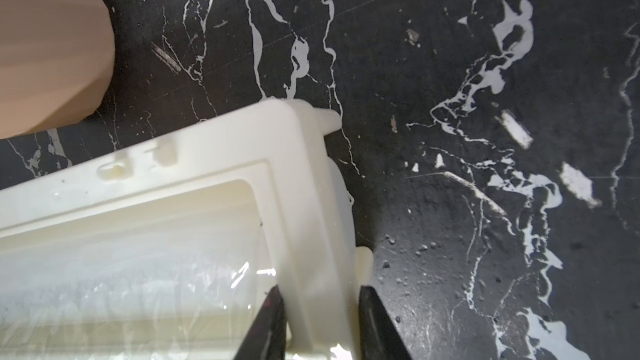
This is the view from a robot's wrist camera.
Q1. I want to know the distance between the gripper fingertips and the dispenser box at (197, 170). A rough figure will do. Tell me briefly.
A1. From the fingertips, the distance to the dispenser box at (197, 170) comes to 2 in.

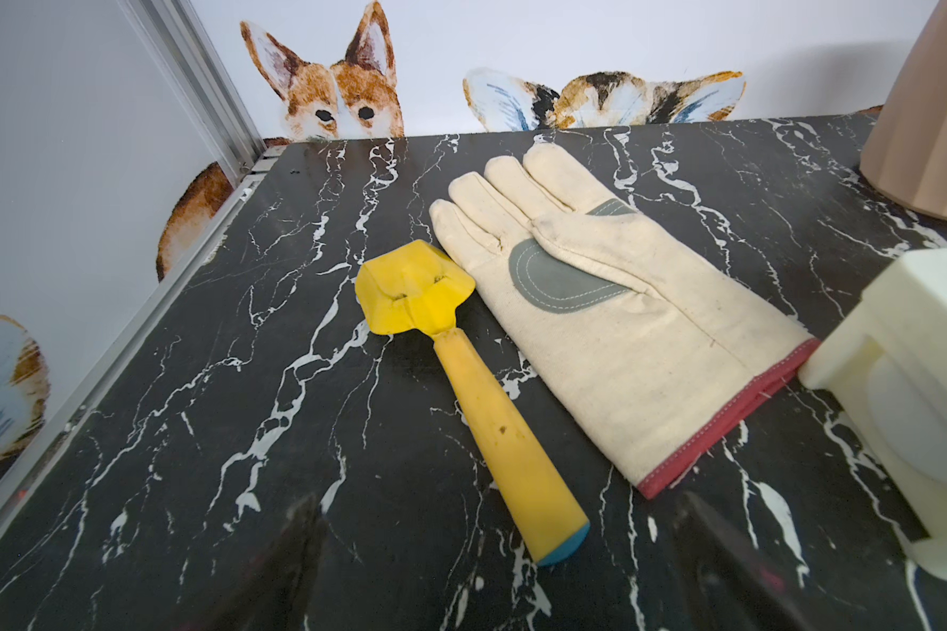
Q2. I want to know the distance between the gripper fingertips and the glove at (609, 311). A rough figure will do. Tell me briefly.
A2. From the fingertips, the distance to the glove at (609, 311) comes to 6 in.

